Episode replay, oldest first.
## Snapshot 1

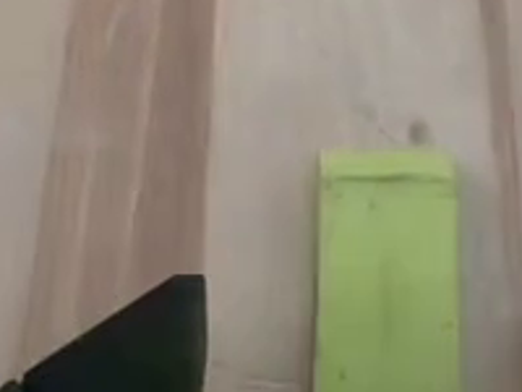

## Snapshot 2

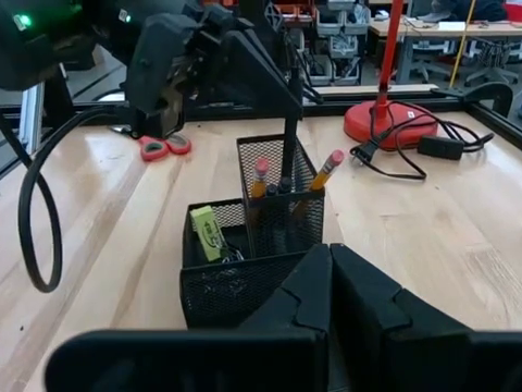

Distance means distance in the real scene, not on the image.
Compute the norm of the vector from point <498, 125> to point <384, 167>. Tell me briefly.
Close to 234 mm.
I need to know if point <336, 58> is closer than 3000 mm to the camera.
Yes.
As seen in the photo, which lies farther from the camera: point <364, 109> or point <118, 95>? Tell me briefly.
Point <118, 95> is the more distant one.
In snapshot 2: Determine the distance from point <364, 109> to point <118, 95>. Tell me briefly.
Estimated: 493 mm.
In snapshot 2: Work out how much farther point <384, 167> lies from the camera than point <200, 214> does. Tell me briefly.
The gap is 158 mm.
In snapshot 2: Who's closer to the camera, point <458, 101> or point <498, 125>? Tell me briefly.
Point <498, 125> is closer to the camera.
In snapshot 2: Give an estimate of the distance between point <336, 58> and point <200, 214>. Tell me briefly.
approx 1968 mm
